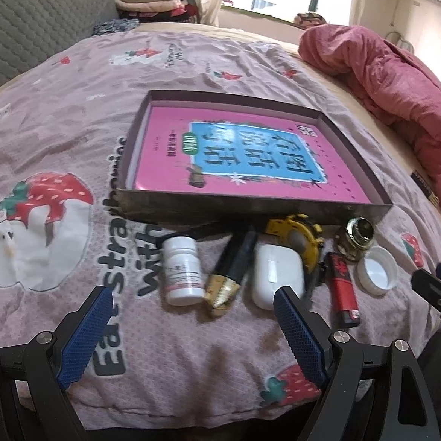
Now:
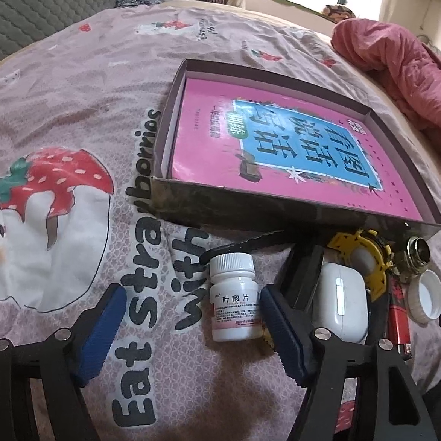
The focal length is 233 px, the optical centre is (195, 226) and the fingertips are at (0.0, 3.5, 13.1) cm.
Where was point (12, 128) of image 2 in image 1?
[11, 157]
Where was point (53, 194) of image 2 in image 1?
[49, 207]
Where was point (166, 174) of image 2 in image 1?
[130, 187]
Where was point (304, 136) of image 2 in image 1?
[249, 146]
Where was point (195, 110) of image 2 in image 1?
[156, 134]
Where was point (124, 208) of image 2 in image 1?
[100, 213]
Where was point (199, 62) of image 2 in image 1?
[161, 92]
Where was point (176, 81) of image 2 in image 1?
[140, 112]
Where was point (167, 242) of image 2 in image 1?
[132, 235]
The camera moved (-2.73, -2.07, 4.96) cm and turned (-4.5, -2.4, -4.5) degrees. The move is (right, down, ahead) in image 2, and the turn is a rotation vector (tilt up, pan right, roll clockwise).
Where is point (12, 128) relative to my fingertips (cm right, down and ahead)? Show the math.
In image 1: (11, 157)
Lens distortion: too large to triangulate
Depth: about 17.5 cm
Right of the camera: about -19.7 cm
Down from the camera: about -10.5 cm
Offset = (right, down, depth) - fingertips = (-19.7, -10.5, 17.5) - (0.0, 3.5, 13.1) = (-19.7, -14.0, 4.4) cm
Would closing now pinch that exact spot? no
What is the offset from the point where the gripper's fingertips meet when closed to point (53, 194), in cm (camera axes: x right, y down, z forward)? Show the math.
In image 1: (49, 207)
Lens distortion: too large to triangulate
Depth: about 14.0 cm
Right of the camera: about -9.9 cm
Down from the camera: about -2.2 cm
Offset = (right, down, depth) - fingertips = (-9.9, -2.2, 14.0) - (0.0, 3.5, 13.1) = (-9.9, -5.7, 0.9) cm
Would closing now pinch that exact spot? no
